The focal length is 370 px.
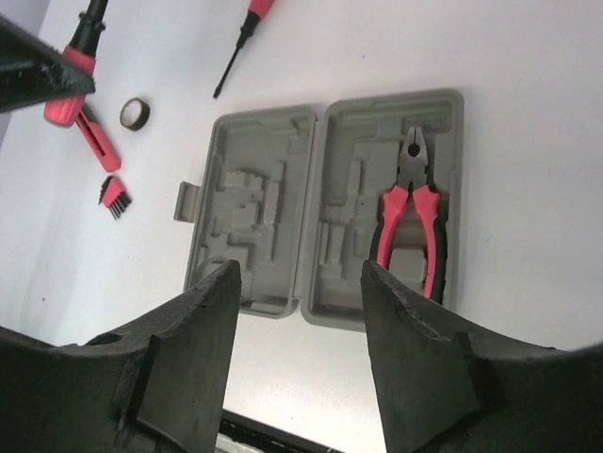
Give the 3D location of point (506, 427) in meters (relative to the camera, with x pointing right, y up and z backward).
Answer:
(0.029, -0.028, -0.052)

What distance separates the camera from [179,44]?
19.24 inches

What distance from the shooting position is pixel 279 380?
0.327 metres

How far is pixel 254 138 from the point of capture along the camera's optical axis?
0.393 m

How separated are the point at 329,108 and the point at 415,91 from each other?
79mm

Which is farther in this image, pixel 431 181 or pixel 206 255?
pixel 206 255

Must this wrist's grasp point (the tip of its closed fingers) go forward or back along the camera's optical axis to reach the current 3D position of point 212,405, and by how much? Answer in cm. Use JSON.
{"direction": "back", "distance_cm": 4.7}

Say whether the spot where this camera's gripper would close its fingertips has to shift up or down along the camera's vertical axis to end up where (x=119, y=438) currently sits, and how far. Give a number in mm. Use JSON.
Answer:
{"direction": "down", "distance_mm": 16}

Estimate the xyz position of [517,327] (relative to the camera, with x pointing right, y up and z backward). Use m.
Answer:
(0.153, -0.073, -0.261)

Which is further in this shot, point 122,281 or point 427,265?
point 122,281

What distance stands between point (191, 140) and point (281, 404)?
30.6 centimetres

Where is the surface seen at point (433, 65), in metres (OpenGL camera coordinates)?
(0.118, 0.146, -0.333)

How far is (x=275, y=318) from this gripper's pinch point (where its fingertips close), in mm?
178

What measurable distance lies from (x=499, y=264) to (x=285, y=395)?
207 millimetres

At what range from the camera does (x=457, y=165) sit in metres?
0.283

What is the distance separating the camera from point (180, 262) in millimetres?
404

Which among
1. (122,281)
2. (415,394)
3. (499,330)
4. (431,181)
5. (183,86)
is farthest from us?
(183,86)

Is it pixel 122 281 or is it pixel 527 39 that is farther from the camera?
pixel 122 281

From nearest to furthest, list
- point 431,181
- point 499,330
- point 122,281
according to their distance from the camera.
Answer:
point 499,330
point 431,181
point 122,281

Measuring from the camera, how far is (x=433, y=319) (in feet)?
0.287

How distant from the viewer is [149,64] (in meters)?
0.506

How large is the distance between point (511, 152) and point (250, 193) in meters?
0.235

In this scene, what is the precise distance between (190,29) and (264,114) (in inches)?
8.52

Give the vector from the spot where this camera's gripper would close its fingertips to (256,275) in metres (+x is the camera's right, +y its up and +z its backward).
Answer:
(-0.044, -0.030, -0.203)

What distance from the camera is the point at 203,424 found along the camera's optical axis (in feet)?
0.303

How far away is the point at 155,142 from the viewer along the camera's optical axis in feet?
1.521

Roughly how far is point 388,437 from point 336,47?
14.60 inches
